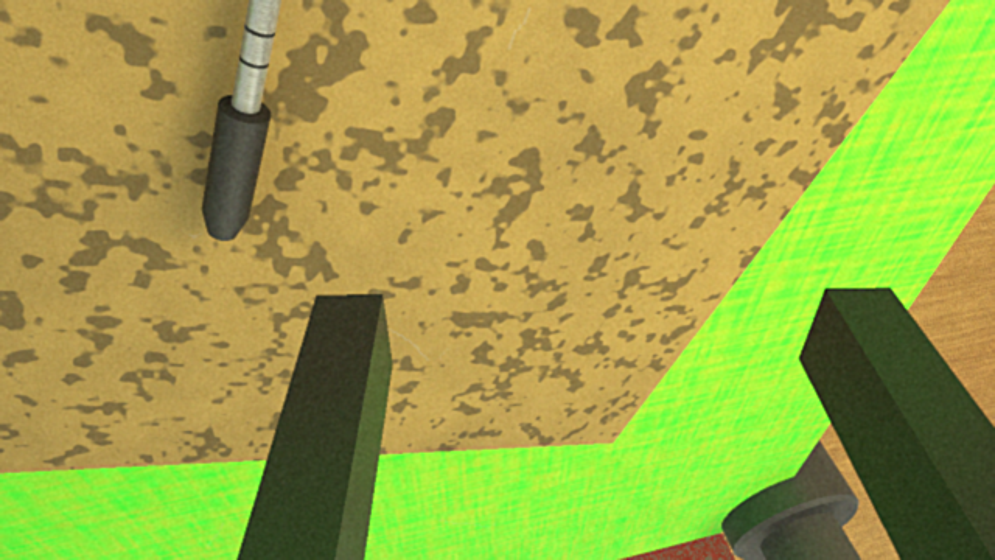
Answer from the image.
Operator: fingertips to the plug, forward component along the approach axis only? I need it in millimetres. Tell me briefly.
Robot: 72 mm from the fingertips.
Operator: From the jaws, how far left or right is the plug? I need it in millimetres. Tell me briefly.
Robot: Approximately 73 mm to the left.
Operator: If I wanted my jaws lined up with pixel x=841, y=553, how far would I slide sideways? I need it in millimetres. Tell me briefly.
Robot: Estimate: 202 mm to the right.
